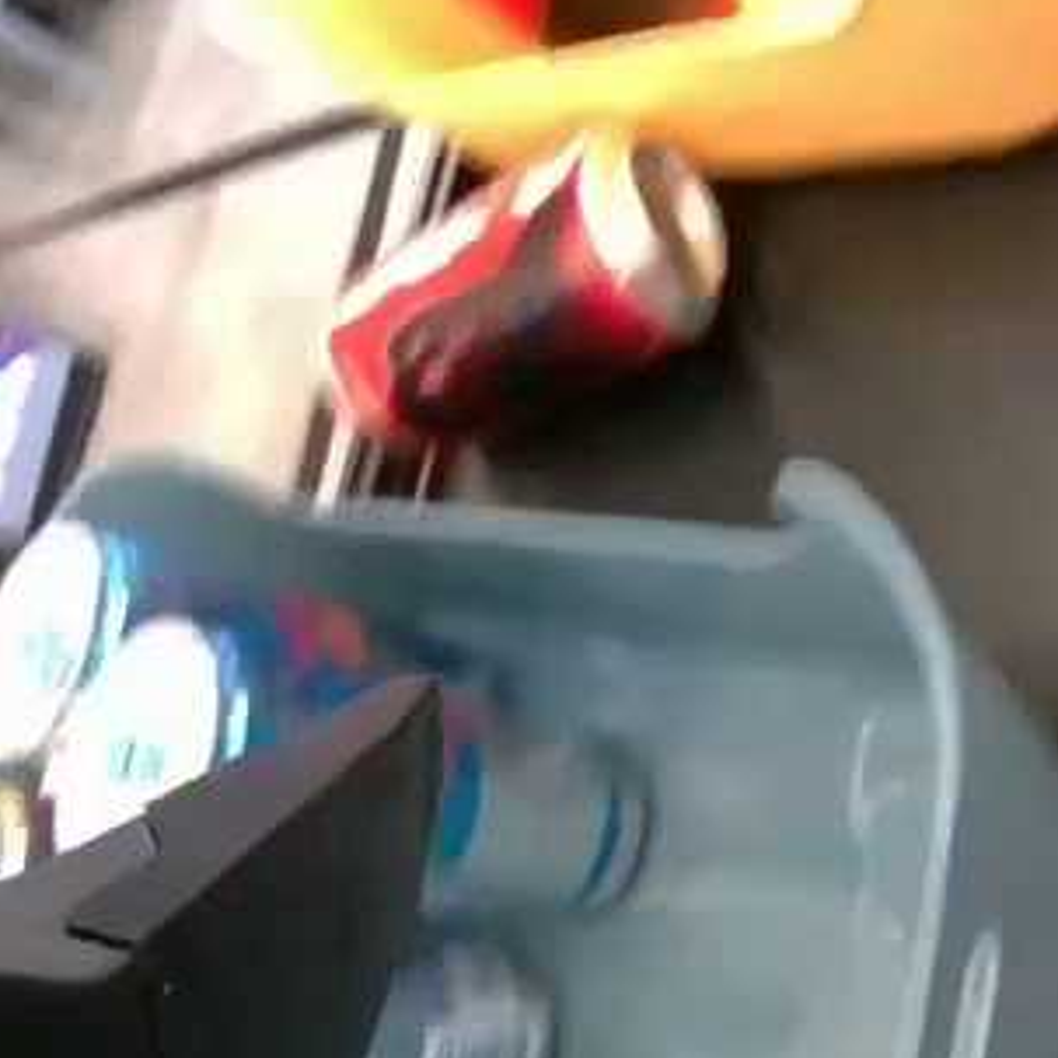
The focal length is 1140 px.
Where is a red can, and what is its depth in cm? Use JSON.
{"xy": [553, 284], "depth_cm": 31.0}
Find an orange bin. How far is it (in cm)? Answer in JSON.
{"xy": [934, 26], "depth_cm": 26.1}
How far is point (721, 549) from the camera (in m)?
0.233
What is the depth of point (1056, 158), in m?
0.297
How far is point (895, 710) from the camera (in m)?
0.277
